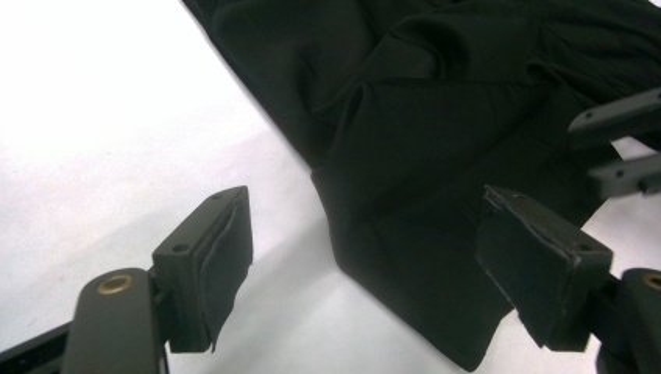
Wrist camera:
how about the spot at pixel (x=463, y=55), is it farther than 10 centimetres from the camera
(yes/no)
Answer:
yes
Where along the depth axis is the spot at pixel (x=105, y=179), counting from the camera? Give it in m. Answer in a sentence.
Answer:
The spot at pixel (x=105, y=179) has a depth from the camera of 0.134 metres.
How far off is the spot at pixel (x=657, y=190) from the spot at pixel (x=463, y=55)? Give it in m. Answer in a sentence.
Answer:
The spot at pixel (x=463, y=55) and the spot at pixel (x=657, y=190) sit about 0.112 metres from each other.
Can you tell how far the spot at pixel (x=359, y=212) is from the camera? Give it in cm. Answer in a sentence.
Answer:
From the viewpoint of this photo, the spot at pixel (x=359, y=212) is 14.6 centimetres away.
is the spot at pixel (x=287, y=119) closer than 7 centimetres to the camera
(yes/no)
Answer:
no
